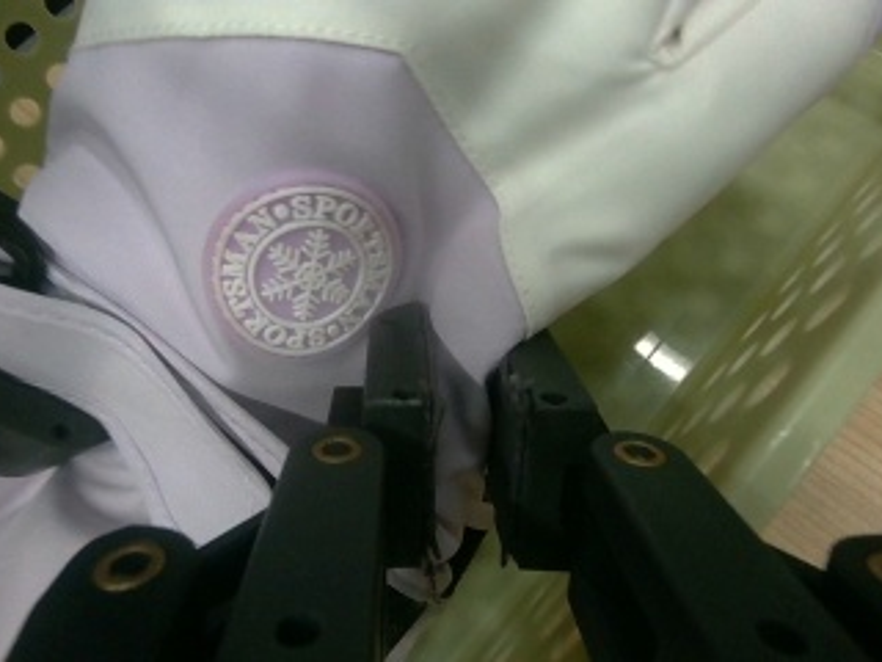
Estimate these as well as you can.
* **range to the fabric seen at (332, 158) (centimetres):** 8
